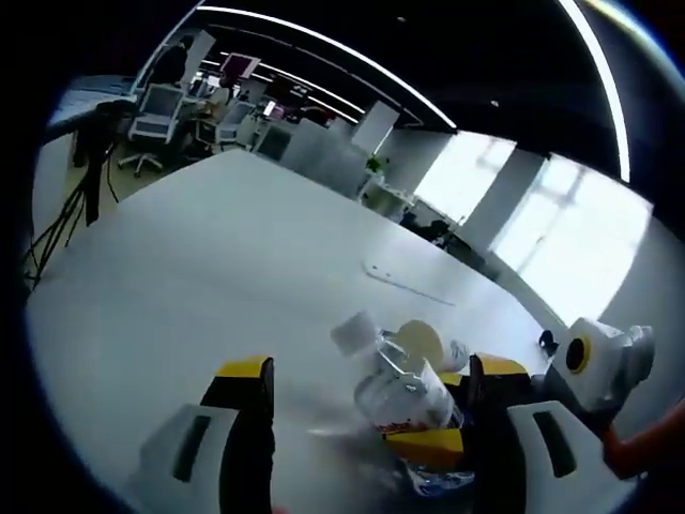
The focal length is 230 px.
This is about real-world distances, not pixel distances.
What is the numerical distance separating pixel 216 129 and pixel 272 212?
90.19 inches

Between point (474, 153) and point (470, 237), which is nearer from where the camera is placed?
point (470, 237)

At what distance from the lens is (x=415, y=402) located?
0.380ft

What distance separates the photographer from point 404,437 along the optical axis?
105 millimetres

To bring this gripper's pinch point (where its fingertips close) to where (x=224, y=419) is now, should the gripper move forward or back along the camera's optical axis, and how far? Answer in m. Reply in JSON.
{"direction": "back", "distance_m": 0.073}

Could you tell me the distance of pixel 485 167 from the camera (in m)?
3.093

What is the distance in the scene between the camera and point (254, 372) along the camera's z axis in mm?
84

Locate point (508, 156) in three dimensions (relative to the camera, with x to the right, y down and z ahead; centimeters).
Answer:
(220.3, -164.2, 267.6)

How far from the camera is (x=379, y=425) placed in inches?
4.65

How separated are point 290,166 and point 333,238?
725mm

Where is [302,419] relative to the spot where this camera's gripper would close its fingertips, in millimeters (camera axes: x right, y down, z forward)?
(-46, 69, 17)

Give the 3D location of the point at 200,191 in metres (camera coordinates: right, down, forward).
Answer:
(-0.298, -0.133, 0.317)

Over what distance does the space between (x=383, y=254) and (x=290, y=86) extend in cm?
306.4

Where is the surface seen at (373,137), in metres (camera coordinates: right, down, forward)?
(0.200, -3.112, 4.969)

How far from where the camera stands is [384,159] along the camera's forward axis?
5826mm

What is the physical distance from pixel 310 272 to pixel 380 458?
0.256 meters

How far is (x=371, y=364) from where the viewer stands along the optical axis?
235 mm

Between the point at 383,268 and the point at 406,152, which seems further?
the point at 406,152

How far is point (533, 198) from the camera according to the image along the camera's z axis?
2288 millimetres

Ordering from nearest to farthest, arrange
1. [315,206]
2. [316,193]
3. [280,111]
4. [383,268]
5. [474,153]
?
1. [383,268]
2. [315,206]
3. [316,193]
4. [280,111]
5. [474,153]

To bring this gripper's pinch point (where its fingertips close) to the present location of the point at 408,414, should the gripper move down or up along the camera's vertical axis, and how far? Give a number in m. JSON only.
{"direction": "down", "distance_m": 0.041}

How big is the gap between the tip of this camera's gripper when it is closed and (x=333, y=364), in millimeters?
100

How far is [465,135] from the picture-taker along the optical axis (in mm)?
3664

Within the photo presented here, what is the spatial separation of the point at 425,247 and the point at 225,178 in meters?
0.825

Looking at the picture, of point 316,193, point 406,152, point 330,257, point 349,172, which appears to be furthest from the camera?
point 406,152

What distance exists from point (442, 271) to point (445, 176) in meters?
3.660

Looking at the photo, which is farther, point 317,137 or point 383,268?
point 317,137
